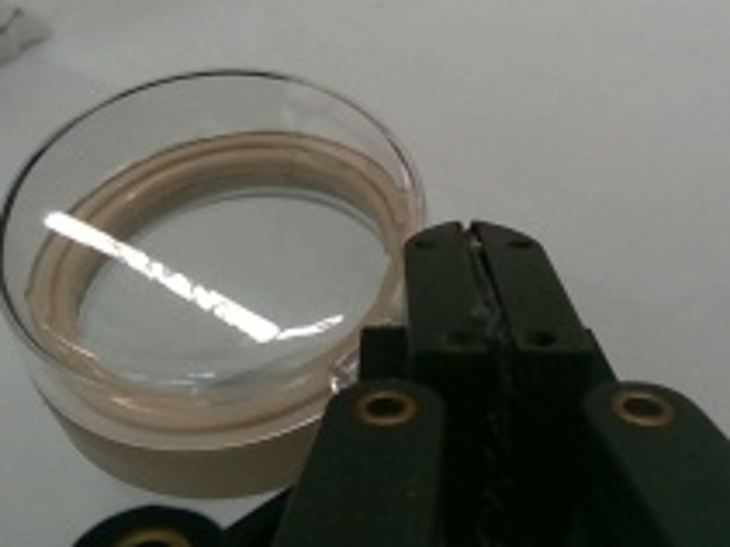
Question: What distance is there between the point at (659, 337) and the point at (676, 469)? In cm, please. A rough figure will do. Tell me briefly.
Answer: I get 19 centimetres.

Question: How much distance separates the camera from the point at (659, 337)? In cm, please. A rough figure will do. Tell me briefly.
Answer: I'd estimate 24 centimetres.

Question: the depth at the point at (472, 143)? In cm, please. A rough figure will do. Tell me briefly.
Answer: 31 centimetres.

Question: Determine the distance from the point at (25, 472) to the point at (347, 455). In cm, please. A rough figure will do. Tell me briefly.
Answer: 19 centimetres or so.

